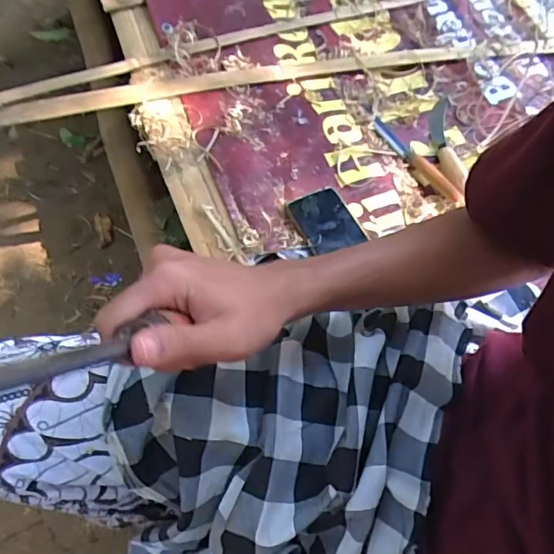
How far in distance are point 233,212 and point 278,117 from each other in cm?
18.3

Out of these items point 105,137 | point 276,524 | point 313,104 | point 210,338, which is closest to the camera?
point 210,338

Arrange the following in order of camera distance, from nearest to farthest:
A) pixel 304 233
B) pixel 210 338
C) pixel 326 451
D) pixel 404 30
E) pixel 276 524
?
pixel 210 338, pixel 276 524, pixel 326 451, pixel 304 233, pixel 404 30

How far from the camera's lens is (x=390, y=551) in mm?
371

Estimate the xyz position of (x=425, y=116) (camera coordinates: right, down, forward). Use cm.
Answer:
(22.7, -24.6, 79.9)

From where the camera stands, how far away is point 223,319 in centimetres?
27.6

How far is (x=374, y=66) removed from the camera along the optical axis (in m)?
0.83

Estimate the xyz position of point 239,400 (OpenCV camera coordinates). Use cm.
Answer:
(-2.8, 9.3, 39.1)

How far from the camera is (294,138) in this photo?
2.476ft

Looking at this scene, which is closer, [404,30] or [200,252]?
[200,252]

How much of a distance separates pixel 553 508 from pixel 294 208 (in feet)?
1.50

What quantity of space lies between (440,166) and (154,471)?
57.9cm

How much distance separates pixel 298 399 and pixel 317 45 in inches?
26.07

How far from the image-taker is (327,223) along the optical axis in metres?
0.68

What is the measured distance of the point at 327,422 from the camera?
0.40 metres

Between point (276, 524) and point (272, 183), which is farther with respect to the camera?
point (272, 183)

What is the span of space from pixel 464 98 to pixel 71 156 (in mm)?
936

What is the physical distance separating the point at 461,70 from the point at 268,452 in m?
0.72

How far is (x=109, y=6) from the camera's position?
2.808ft

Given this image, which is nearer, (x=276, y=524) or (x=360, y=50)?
(x=276, y=524)

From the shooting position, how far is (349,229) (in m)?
0.69

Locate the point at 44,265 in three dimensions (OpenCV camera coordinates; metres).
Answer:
(-0.501, -0.026, 1.125)

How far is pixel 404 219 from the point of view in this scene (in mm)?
700
